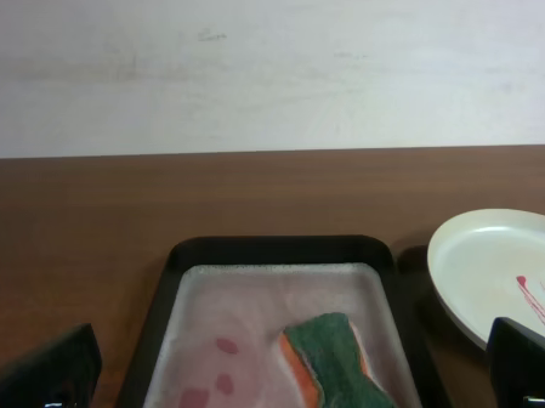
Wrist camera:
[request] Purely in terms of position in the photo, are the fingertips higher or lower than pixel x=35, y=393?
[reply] In the photo, the fingertips appear higher than pixel x=35, y=393.
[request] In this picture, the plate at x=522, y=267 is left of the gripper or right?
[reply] Right, as far as I can tell.
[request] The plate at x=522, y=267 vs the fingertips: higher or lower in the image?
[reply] In the image, the plate at x=522, y=267 appears higher than the fingertips.
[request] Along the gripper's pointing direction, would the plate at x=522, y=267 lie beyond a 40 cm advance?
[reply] No.
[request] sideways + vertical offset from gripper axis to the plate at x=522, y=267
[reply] Move the gripper 20.7 cm right and 13.9 cm down.
